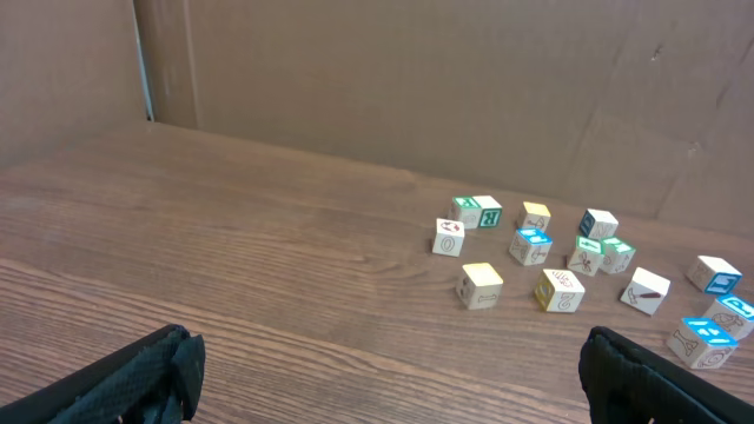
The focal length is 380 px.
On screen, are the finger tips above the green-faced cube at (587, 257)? Nope.
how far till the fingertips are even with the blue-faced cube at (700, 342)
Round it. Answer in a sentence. Only counting the approach direction, the blue-faced cube at (700, 342) is forward of the fingertip plane by 17cm.
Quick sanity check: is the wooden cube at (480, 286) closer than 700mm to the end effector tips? Yep
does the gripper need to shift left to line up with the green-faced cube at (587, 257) Nope
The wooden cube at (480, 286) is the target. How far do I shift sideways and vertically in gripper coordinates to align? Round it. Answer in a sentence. The sideways and vertical offset from the gripper's axis to the wooden cube at (480, 286) is 9cm to the right and 14cm down.
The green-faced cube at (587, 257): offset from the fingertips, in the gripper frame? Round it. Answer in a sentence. The TCP reaches the green-faced cube at (587, 257) after a tool-frame translation of 23cm to the right, 16cm down and 29cm forward.
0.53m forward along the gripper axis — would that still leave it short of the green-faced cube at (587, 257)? Nope
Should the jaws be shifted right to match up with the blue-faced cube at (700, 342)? Yep
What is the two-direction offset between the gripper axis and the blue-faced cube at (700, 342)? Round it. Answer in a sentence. The in-plane displacement from the gripper axis to the blue-faced cube at (700, 342) amounts to 27cm to the right and 17cm down.
